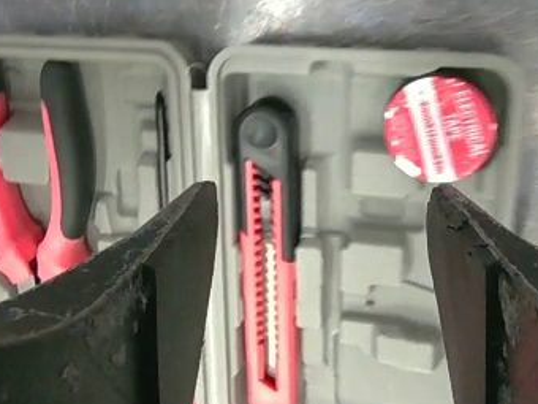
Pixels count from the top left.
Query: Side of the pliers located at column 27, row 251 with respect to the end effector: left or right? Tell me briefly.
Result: Left.
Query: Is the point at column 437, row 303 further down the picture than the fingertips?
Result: Yes.
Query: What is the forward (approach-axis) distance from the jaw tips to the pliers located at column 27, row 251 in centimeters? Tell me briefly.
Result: 6.0 cm along the approach axis.
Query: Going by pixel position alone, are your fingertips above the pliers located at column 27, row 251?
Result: Yes.
